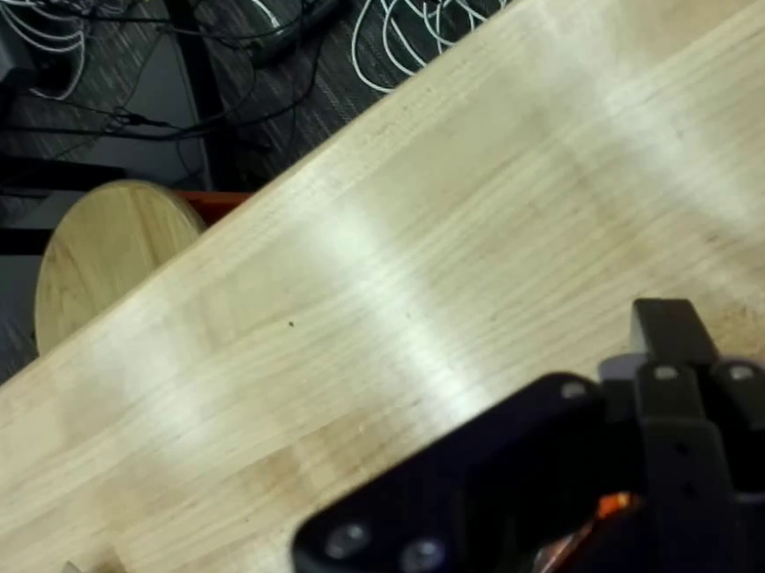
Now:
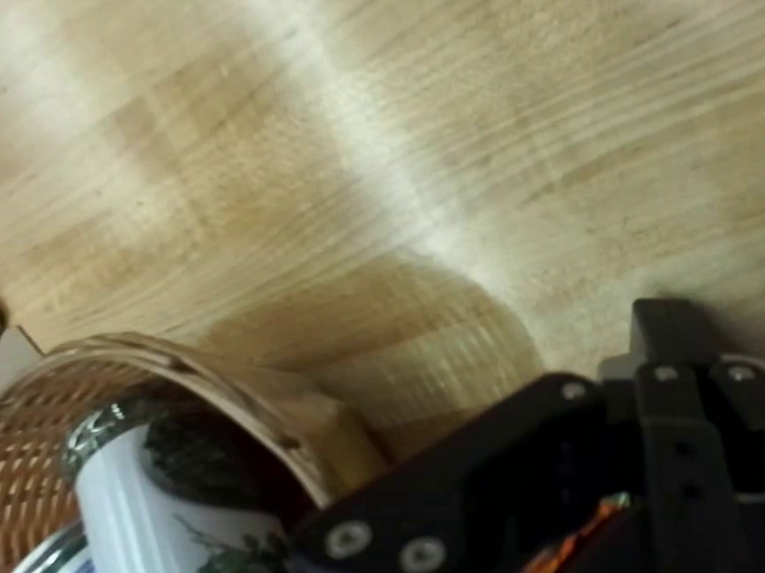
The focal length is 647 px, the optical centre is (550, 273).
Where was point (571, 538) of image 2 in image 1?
on the gripper
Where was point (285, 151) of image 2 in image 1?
hidden
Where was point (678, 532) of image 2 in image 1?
on the gripper
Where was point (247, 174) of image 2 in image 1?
hidden
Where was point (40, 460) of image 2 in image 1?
out of view
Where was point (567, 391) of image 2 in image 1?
on the gripper
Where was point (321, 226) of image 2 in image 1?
hidden
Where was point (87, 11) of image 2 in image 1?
[256, 382]
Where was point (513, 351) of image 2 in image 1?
out of view
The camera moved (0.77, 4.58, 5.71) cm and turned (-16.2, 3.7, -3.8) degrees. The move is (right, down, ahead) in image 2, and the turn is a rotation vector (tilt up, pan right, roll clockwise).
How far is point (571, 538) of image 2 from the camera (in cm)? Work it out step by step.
In image 1: it moves with the camera, so can't triangulate
Depth by eye ≈ 11.7 cm
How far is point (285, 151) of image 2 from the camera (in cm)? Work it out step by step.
In image 1: hidden, so can't triangulate
Depth by eye ≈ 20.2 cm
